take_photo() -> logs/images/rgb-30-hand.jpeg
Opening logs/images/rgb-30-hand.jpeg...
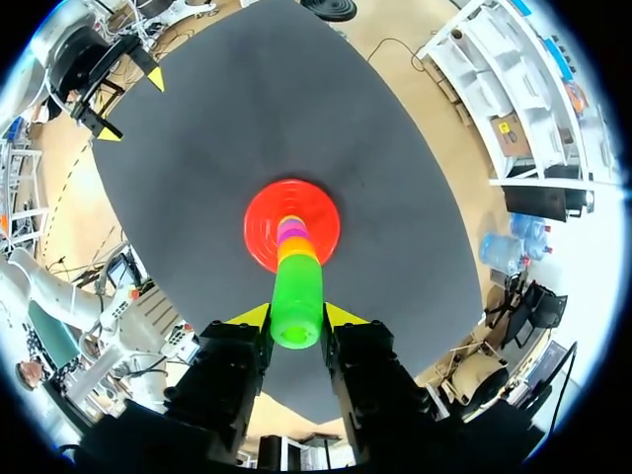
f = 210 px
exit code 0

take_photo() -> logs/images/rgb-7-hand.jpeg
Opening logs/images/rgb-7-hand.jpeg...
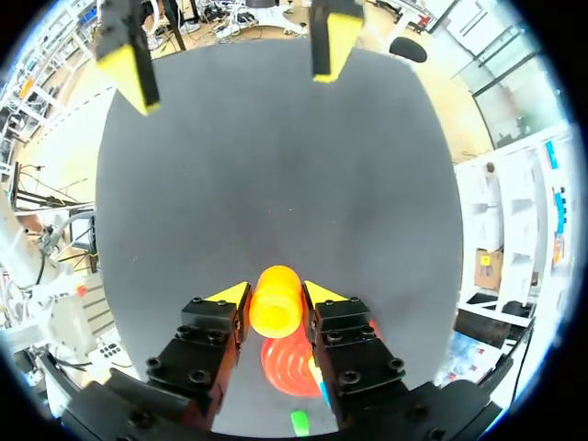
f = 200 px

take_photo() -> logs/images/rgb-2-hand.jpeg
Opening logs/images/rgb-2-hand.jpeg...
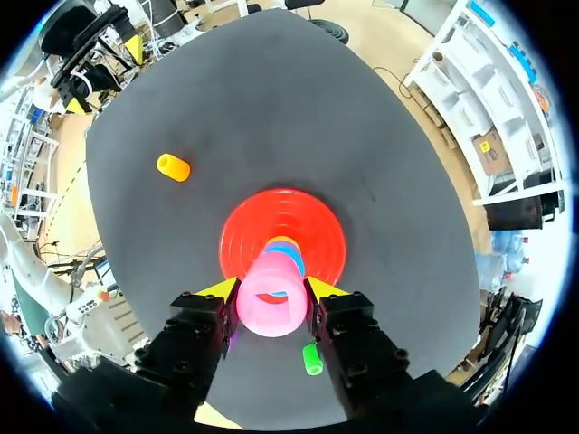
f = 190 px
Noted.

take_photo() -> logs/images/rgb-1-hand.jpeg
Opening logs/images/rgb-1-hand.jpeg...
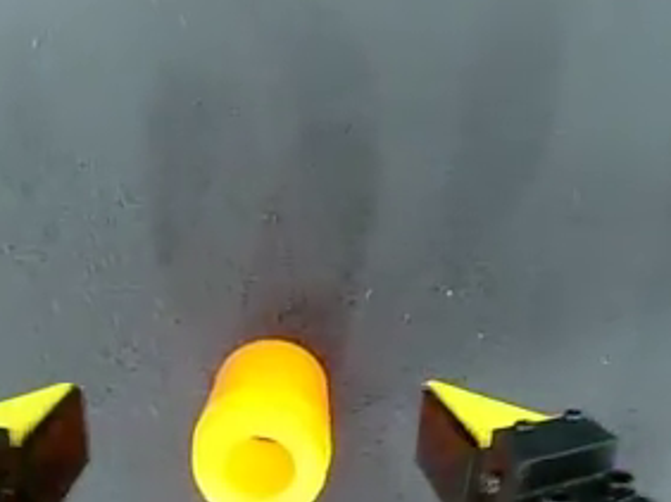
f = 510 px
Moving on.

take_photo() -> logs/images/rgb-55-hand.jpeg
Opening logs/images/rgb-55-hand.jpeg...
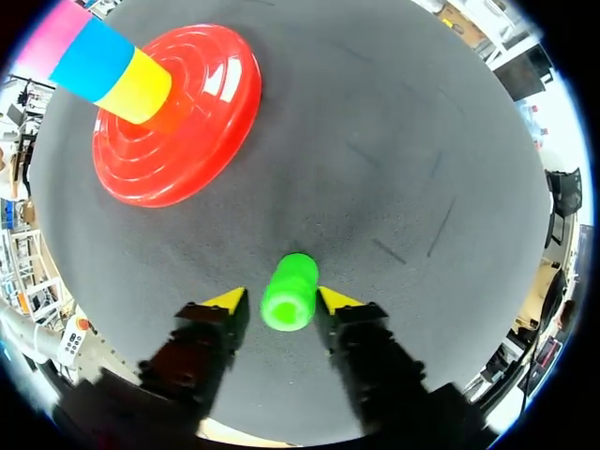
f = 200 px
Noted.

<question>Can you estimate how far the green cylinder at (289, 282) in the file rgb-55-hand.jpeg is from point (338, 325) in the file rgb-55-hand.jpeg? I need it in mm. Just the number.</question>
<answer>30</answer>
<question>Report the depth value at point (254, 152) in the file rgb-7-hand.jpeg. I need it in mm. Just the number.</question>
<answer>240</answer>
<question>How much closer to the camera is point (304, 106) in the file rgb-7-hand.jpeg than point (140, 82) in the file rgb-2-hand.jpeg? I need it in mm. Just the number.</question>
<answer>52</answer>
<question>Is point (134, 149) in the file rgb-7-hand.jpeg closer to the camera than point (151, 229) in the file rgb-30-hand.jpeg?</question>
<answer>Yes</answer>
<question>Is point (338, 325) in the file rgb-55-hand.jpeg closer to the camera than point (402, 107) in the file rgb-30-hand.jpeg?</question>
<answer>Yes</answer>
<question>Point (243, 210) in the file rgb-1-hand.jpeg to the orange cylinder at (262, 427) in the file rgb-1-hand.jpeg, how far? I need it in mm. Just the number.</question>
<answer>68</answer>
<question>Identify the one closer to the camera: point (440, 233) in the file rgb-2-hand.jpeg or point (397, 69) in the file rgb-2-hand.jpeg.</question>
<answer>point (440, 233) in the file rgb-2-hand.jpeg</answer>
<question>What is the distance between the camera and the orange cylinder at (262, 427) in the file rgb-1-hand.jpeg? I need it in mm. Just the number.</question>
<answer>90</answer>
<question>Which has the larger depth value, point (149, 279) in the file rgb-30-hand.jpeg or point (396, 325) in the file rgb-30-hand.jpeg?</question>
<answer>point (149, 279) in the file rgb-30-hand.jpeg</answer>
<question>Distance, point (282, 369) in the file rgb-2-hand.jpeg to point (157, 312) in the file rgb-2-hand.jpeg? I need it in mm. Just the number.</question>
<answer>244</answer>
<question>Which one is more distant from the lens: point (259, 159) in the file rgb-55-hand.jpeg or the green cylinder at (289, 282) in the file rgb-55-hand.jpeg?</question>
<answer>point (259, 159) in the file rgb-55-hand.jpeg</answer>
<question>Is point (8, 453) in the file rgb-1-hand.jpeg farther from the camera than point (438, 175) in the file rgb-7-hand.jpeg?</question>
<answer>No</answer>
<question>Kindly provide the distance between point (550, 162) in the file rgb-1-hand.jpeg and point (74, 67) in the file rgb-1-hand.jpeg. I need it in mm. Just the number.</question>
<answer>153</answer>
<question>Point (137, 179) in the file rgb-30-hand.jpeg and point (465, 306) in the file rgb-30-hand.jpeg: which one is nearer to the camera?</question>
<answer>point (137, 179) in the file rgb-30-hand.jpeg</answer>
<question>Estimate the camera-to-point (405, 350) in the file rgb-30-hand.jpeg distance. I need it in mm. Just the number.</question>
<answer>442</answer>
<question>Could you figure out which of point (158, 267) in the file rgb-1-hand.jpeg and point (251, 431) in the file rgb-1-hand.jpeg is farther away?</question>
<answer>point (158, 267) in the file rgb-1-hand.jpeg</answer>
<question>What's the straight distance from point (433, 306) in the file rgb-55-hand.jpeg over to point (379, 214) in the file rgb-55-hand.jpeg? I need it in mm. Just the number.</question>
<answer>108</answer>
